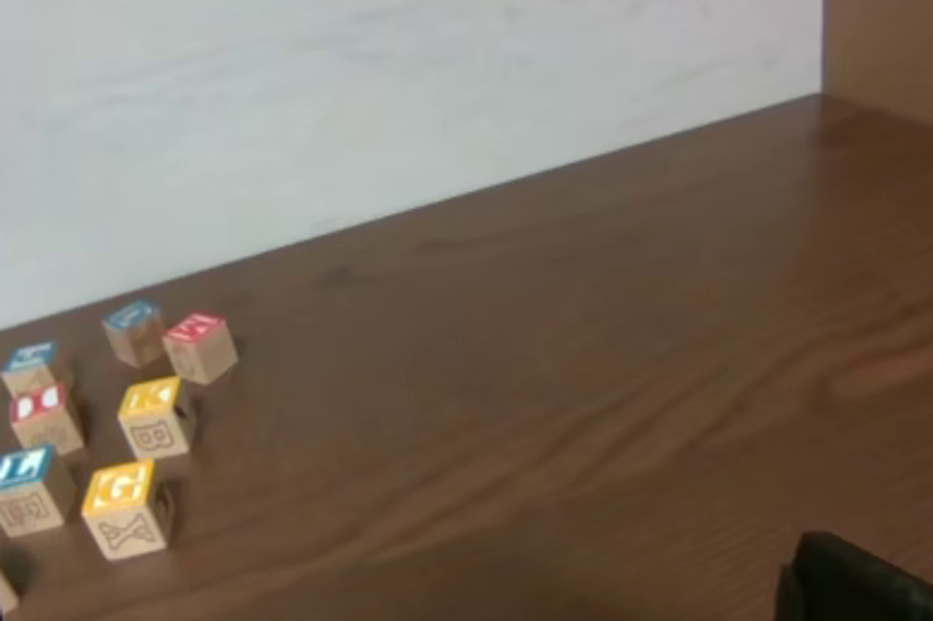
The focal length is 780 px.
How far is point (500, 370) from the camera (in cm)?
42.4
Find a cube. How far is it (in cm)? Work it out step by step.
Position in the image: (128, 504)
Endpoints: (117, 465), (139, 553)
Size in pixels = √((139 - 117)² + (553 - 465)²) = 91 px
True size ≈ 4.1 cm
Distance from the camera = focal length × true size / size in pixels = 780 × 4.1 / 91 = 35.1 cm
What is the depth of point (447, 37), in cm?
58.1
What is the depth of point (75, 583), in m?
0.350
